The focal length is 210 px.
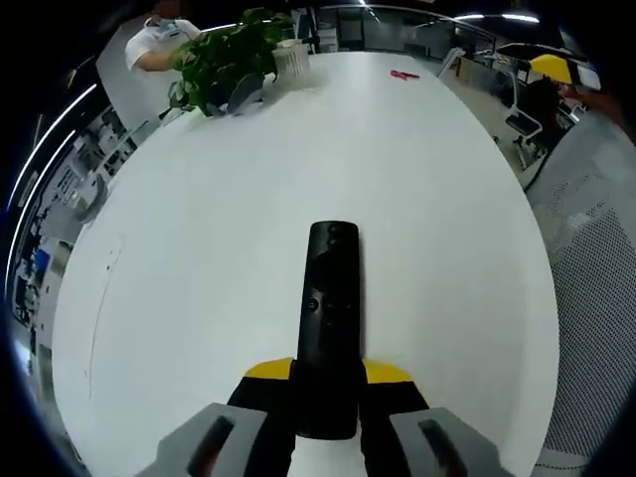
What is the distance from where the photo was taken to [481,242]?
0.152m

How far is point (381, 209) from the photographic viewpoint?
0.181 metres

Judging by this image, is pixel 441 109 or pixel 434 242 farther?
pixel 441 109

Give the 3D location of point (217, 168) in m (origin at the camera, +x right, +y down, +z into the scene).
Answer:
(-0.160, -0.121, 0.254)

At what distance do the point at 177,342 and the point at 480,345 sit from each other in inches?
9.80

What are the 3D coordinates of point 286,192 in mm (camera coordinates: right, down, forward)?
(-43, -62, 206)

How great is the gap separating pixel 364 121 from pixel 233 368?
0.338 meters

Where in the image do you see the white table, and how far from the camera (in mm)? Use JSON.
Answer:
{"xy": [209, 249], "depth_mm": 184}

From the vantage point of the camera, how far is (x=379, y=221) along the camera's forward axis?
0.175m

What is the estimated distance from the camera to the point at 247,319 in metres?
0.147

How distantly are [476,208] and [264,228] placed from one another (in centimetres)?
21.0

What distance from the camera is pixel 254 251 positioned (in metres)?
0.175

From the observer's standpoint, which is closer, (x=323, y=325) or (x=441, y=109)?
(x=323, y=325)

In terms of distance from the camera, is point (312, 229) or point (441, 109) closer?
point (312, 229)

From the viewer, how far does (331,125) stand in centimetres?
26.9

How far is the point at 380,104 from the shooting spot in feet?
0.983

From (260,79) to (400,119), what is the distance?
30.8 cm

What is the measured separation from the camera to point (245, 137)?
0.288m
